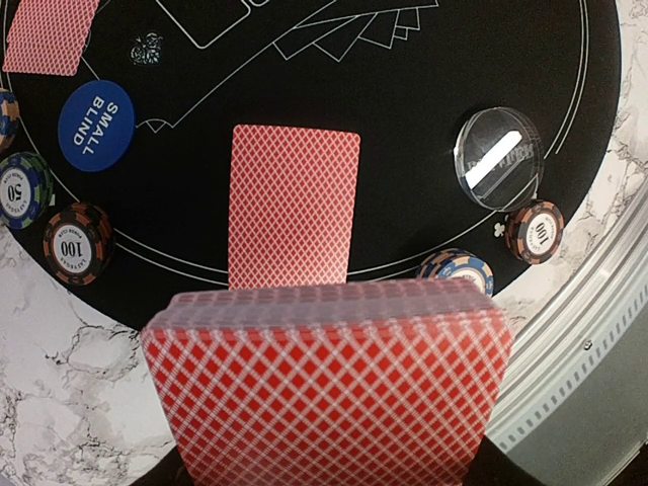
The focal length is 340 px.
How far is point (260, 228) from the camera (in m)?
0.171
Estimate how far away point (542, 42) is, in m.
0.162
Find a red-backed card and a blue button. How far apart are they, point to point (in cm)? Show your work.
Red-backed card: at (294, 174), depth ≈ 16.6 cm
Blue button: at (97, 115), depth ≈ 13.8 cm
Gap in the image plane ≈ 10.6 cm
Depth gap = 16.6 - 13.8 = 2.8 cm
Distance = √(gap in the image plane² + depth gap²) = √(10.6² + 2.8²) = 11.0 cm
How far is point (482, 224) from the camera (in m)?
0.188
